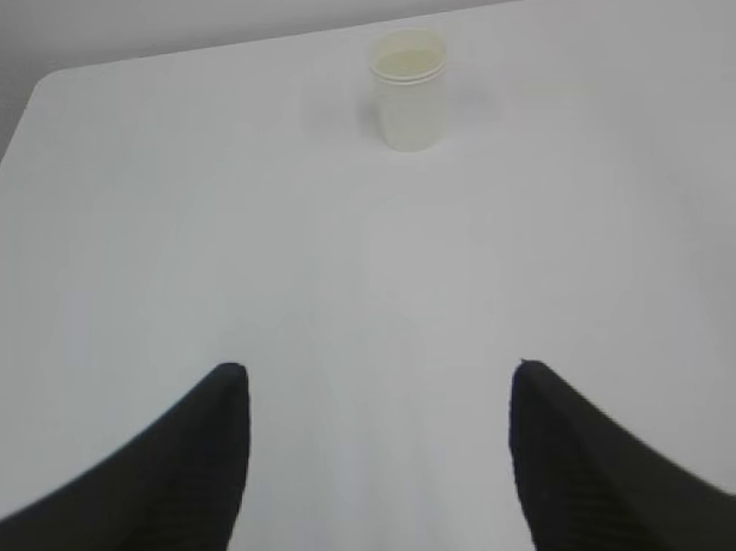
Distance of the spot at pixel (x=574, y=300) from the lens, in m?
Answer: 0.410 meters
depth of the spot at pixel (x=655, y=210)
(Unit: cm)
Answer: 45.2 centimeters
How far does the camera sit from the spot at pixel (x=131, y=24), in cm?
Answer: 66.4 centimeters
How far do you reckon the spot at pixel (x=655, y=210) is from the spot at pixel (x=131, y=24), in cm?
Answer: 58.1 centimeters
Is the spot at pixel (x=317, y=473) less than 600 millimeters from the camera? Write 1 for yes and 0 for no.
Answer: 1
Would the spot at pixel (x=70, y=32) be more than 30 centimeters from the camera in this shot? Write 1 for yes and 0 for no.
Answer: 1
